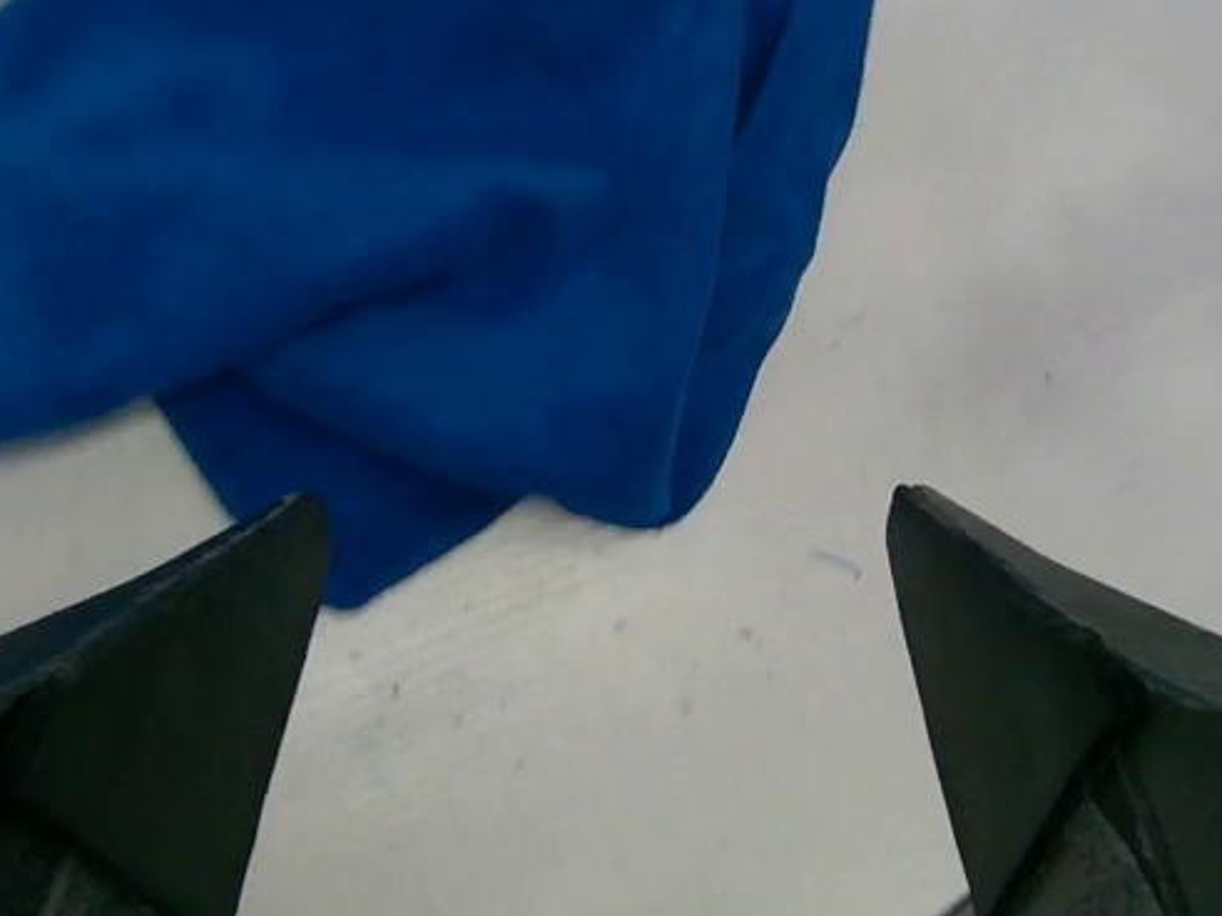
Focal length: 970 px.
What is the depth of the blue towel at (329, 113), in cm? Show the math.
Physical span ≈ 23.3 cm
Endpoints: (4, 5), (802, 272)
Span in pixels = √((802 − 4)² + (272 − 5)²) = 841 px
Distance from the camera = focal length × physical span ÷ span in pixels = 970 × 23.3 ÷ 841 = 26.9 cm
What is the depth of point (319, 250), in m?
0.248
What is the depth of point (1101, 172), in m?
0.440
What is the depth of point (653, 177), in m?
0.298
